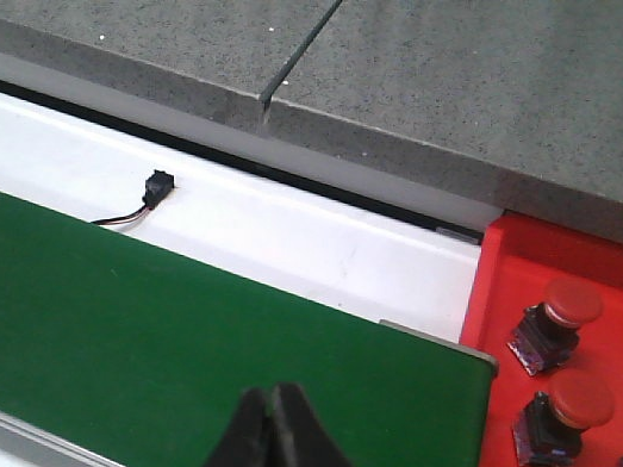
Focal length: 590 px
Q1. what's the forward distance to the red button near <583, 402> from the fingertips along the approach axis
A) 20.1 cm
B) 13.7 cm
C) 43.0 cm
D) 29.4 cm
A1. A

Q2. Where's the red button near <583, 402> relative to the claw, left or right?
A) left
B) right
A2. B

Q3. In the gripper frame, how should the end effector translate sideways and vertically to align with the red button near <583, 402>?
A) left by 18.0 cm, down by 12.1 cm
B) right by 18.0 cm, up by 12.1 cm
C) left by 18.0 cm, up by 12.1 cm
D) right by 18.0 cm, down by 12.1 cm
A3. D

